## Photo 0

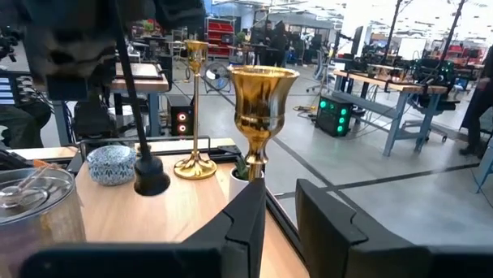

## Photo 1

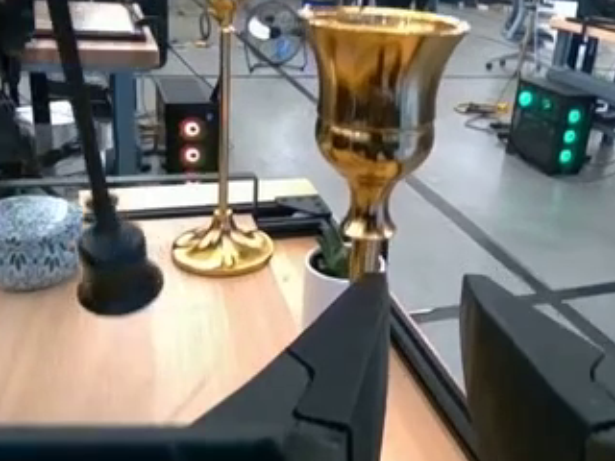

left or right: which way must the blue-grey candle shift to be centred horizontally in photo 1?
right
